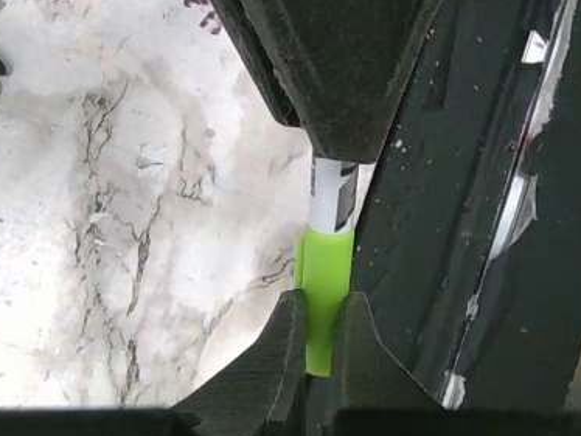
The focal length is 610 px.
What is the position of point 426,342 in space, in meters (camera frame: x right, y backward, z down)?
(0.061, -0.266, 0.055)

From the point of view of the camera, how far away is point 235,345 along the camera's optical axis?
0.251 metres

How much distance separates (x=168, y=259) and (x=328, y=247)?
0.414 ft

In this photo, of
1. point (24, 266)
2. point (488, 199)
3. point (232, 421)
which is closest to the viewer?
point (232, 421)

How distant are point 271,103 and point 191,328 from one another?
0.483ft

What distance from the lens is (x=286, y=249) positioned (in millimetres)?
255

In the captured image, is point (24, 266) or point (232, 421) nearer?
point (232, 421)

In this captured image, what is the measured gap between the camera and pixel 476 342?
0.268 m

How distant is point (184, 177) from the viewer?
0.813ft

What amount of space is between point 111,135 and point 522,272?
187 millimetres

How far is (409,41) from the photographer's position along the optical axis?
0.107 metres

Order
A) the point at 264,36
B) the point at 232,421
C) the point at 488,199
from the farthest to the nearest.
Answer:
the point at 488,199 > the point at 264,36 > the point at 232,421

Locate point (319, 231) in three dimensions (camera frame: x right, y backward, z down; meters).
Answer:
(0.007, -0.133, 0.003)

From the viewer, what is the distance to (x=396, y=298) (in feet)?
0.866

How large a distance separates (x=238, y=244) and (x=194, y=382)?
0.058 m

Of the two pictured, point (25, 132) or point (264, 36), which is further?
point (25, 132)

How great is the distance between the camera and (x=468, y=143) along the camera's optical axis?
0.886ft

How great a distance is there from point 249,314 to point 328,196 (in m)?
0.135

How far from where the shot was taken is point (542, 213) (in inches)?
10.76

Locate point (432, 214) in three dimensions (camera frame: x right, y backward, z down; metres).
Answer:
(0.063, -0.267, -0.001)

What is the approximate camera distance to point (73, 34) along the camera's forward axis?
241mm
